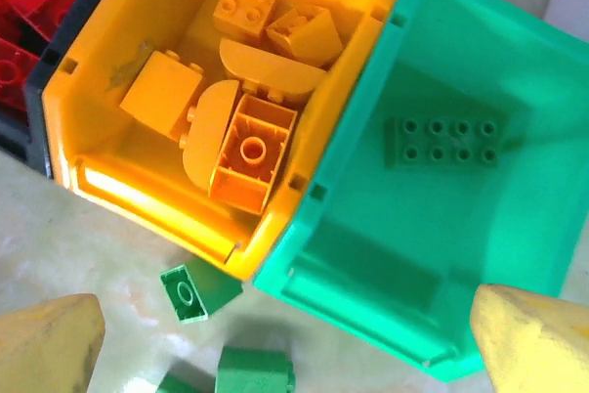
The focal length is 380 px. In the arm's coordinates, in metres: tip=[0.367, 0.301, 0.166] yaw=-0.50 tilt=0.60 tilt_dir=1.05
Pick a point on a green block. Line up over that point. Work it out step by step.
Green block: at (199, 289)
Where the gripper would land: (282, 266)
Gap right in the picture ≈ -0.046 m
Gap up in the picture ≈ -0.015 m
Picture right, in the arm's axes = (cos(yaw), sin(yaw)) = (cos(-0.50), sin(-0.50)) = (0.878, -0.479)
Picture up, in the arm's axes = (-sin(yaw), cos(yaw)) = (0.479, 0.878)
Move = gap right * picture right + gap up * picture up = -0.046 * (0.878, -0.479) + (-0.015) * (0.479, 0.878) = (-0.048, 0.009) m
New position = tip + move = (0.367, 0.301) + (-0.048, 0.009) = (0.319, 0.310) m
Distance to move = sqrt((-0.048)^2 + 0.009^2) = 0.049 m
Lined up before the move (within 0.02 m)? 0.049 >= 0.02, so no
